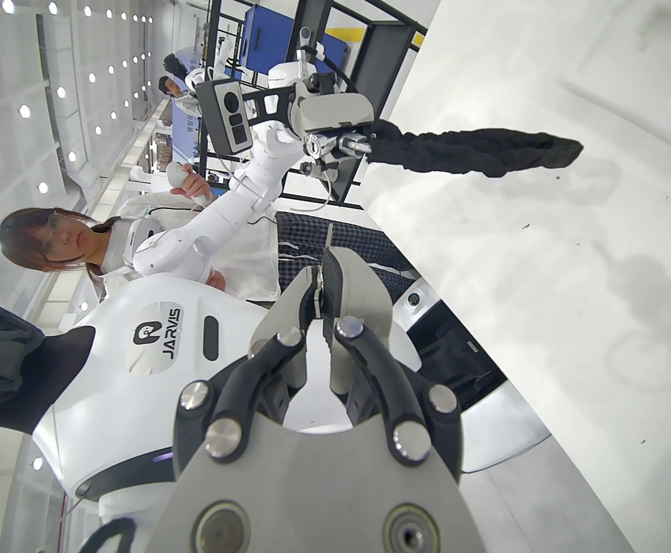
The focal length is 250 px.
Which is closest to the camera between pixel [337, 354] and pixel [559, 318]?
pixel [337, 354]
Tell me the distance between pixel [141, 81] and pixel [284, 247]. (Unit: centimetres) Round it. Digits only.
730
Please compare pixel [473, 118] and pixel [141, 81] and say which is nearer to the camera.
pixel [473, 118]
does pixel [284, 247] sit closer to the lens than pixel [149, 50] does
(Y/N)
Y
If I drew a straight line from pixel [473, 118] to pixel [417, 284], how long would it be in centimetres? Round it. Digits only.
58
Does the gap between the lens and pixel [417, 284] exceed 60 centimetres? (Y/N)
Y
